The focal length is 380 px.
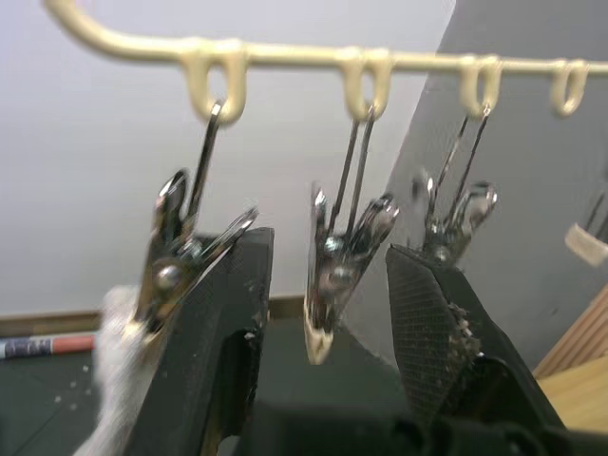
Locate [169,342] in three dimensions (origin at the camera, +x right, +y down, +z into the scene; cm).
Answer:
(-2.3, 1.9, 6.3)

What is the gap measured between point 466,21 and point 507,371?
2.927ft

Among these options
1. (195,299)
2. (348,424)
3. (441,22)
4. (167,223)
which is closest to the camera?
(348,424)

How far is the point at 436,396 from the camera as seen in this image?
0.07m

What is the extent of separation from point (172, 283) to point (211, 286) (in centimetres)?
4.6

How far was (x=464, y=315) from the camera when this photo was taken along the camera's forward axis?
70 mm

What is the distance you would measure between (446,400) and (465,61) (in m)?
0.17

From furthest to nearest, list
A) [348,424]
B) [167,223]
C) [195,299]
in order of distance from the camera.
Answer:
[167,223], [195,299], [348,424]

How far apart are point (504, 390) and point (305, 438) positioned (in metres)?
0.04

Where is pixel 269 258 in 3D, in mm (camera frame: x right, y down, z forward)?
(-8, 7, 85)

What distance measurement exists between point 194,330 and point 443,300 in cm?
4.7

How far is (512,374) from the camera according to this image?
63mm

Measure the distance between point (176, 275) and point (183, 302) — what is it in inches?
1.78

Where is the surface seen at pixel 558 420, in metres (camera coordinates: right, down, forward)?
(0.041, 0.031, 0.060)

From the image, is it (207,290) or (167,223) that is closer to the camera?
(207,290)

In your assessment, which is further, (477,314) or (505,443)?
(477,314)

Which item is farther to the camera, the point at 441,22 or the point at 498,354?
the point at 441,22

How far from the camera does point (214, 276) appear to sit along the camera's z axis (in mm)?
76

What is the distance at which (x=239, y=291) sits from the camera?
7.2cm

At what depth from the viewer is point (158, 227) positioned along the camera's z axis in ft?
0.38

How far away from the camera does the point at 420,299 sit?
0.267ft

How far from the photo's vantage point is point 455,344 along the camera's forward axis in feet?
0.22

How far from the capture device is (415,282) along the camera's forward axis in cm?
8.6
